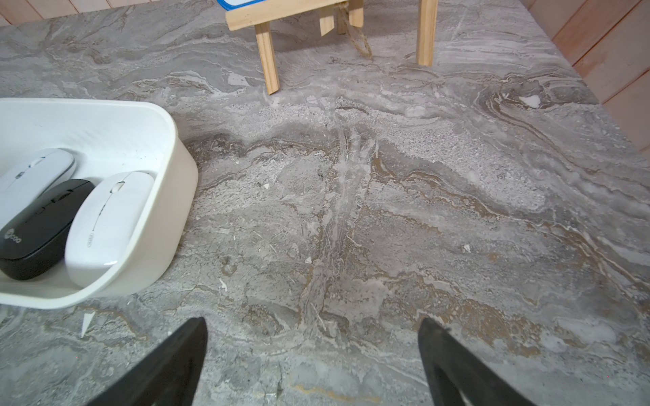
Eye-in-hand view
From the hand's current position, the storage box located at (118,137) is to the left.
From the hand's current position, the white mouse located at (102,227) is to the left.
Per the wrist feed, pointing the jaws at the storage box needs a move up.
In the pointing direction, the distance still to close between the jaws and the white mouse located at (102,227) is 4 inches.
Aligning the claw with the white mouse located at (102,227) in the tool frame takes 7 inches left and 1 inch down.
